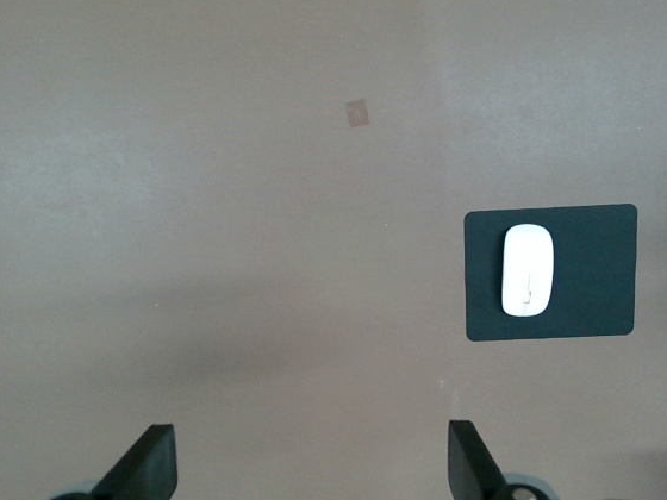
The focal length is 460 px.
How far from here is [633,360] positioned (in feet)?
1.86

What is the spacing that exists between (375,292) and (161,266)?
0.27m

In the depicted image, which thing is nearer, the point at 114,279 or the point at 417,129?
the point at 417,129

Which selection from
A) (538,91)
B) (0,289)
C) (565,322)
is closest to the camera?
(538,91)

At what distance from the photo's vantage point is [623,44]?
20.39 inches

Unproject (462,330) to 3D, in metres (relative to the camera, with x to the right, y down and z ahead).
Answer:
(0.162, 0.101, 0.574)

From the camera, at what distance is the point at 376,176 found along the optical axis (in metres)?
0.56

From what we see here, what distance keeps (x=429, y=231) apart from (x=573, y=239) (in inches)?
6.87

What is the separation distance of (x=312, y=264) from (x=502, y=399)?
11.72 inches

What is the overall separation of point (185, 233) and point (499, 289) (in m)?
0.40

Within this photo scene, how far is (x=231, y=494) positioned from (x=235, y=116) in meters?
0.50

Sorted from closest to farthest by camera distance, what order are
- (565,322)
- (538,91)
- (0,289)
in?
(538,91) < (565,322) < (0,289)

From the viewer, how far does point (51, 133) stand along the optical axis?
1.874ft

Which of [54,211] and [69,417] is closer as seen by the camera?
[54,211]

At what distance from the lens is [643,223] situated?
543 millimetres

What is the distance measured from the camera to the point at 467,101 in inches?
21.12

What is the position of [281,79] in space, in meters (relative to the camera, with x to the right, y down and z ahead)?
(-0.061, -0.201, 0.546)

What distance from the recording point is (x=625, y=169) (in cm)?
53.6

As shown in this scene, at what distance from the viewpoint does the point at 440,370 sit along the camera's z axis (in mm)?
582

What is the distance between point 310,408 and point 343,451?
0.07 m

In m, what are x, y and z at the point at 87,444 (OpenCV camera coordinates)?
(-0.334, 0.265, 0.626)

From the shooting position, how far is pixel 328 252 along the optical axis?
57.1cm

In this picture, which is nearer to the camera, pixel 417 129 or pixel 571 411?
pixel 417 129
